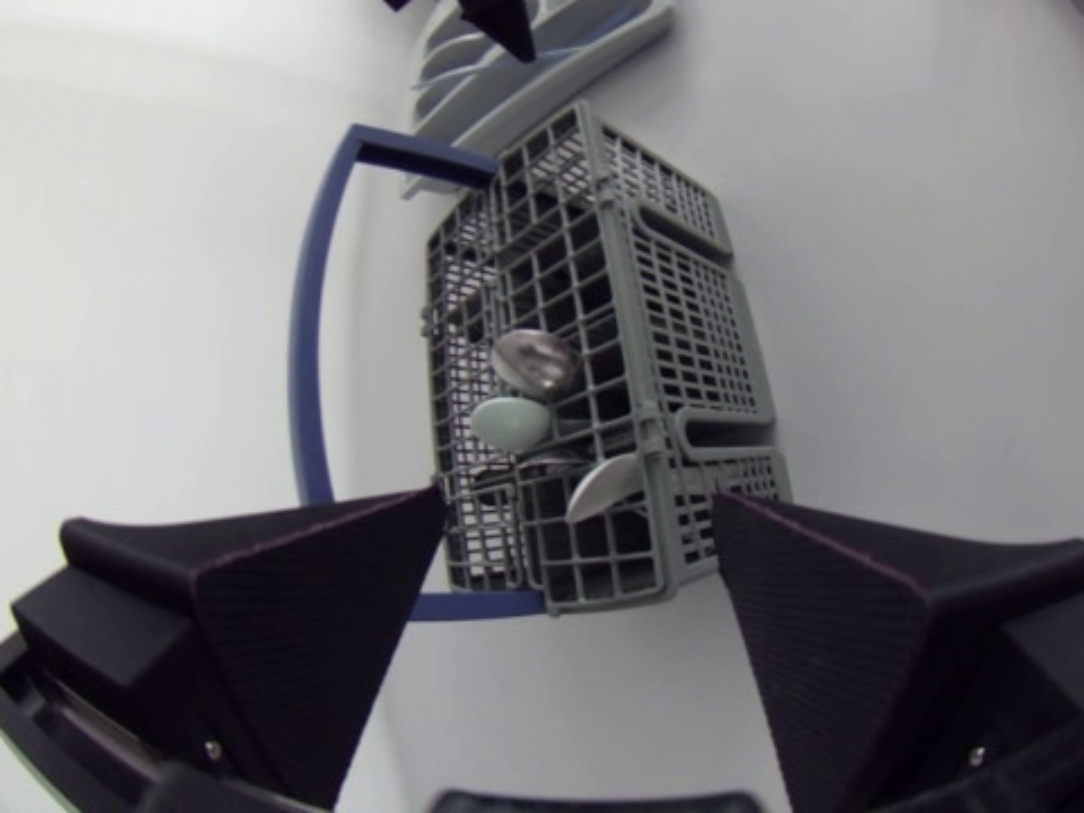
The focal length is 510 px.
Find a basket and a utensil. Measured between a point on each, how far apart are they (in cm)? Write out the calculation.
Basket: at (579, 251), depth ≈ 20.8 cm
Utensil: at (534, 357), depth ≈ 19.4 cm
Difference across the image ≈ 4.7 cm
Depth difference = 20.8 − 19.4 = 1.4 cm
Distance = √(difference across the image² + depth difference²) = √(4.7² + 1.4²) = 4.9 cm
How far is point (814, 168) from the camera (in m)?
0.258
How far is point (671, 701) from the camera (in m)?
0.280
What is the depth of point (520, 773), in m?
0.370
